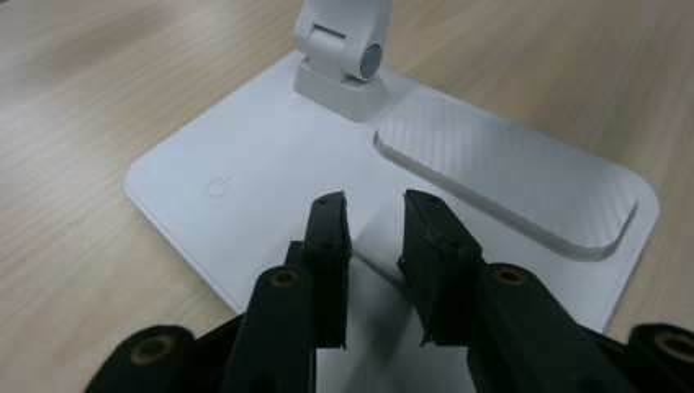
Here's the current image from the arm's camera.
**Question:** Find the distance between the faint power symbol seen at (216, 189) and the ribbed recessed tray seen at (506, 172). (in cm)
**Answer:** ~10.7 centimetres.

**Question:** How far away from the viewer does the faint power symbol sit (cm)?
**Answer:** ~13.8 centimetres.

**Question:** Quick one: depth of the ribbed recessed tray (cm)?
**Answer:** ~12.2 centimetres.

**Question:** Before I go further, how long is the ribbed recessed tray (cm)?
**Answer:** ~8.8 centimetres.

**Question:** Camera distance of the hinge block (cm)?
**Answer:** ~13.9 centimetres.

